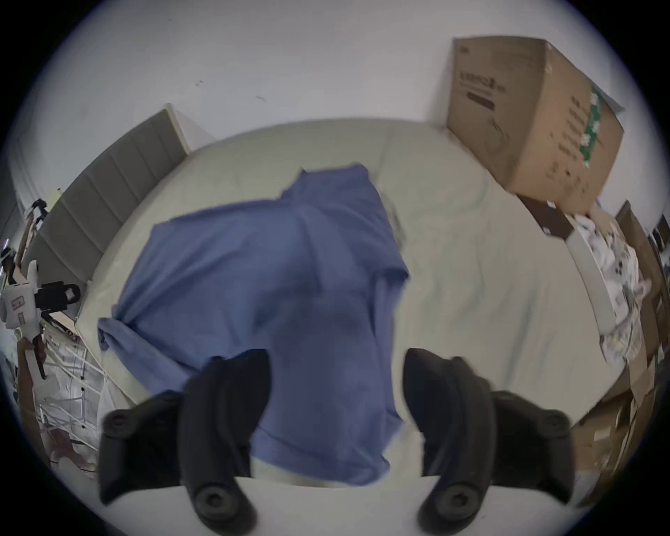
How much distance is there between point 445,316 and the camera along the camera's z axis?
24.5 centimetres

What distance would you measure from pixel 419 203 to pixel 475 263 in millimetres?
166

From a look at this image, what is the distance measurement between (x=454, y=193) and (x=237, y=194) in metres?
0.540

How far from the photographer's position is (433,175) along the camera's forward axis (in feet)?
1.443

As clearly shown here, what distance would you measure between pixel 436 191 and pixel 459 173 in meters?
0.158

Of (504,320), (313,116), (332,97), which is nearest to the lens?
(504,320)

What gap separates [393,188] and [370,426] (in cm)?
43.2

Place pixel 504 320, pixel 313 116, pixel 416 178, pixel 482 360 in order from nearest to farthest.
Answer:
pixel 482 360 → pixel 504 320 → pixel 416 178 → pixel 313 116

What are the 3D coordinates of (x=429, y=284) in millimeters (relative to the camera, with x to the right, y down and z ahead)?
(141, 24, 274)

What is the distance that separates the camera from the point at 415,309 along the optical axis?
25.6 centimetres

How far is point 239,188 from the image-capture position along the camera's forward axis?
0.469 m

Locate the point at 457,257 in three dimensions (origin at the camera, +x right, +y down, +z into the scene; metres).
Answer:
(0.209, -0.019, 0.296)

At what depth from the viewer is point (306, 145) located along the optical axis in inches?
23.21

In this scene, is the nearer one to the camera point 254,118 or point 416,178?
point 416,178

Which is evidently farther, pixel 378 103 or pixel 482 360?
pixel 378 103

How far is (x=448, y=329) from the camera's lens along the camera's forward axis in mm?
234

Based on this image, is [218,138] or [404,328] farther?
[218,138]

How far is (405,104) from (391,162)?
58.5 cm

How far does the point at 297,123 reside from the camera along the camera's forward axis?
0.787 metres

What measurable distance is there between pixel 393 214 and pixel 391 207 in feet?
0.067

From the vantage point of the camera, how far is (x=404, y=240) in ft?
1.055

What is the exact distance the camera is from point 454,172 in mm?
450

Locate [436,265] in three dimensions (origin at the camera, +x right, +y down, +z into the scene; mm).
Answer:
(162, -5, 291)
